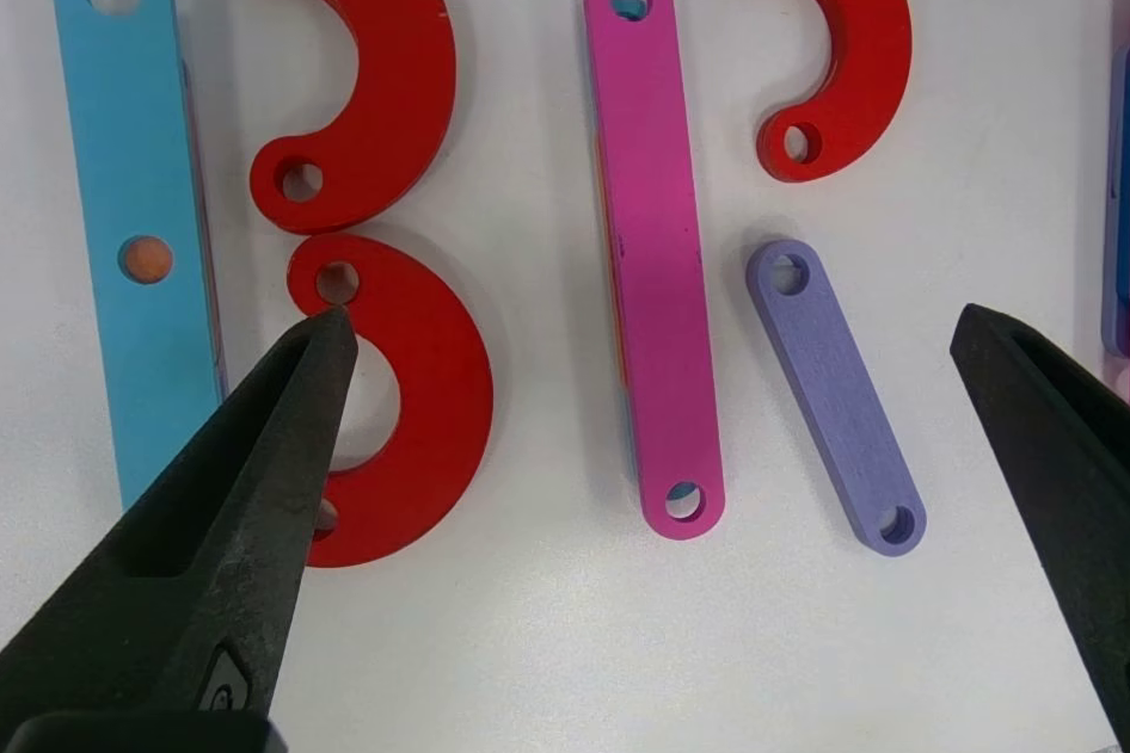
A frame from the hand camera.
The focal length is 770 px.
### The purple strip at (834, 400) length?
3.5 inches

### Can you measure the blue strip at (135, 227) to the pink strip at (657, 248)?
4.2 inches

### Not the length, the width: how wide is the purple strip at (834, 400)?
0.8 inches

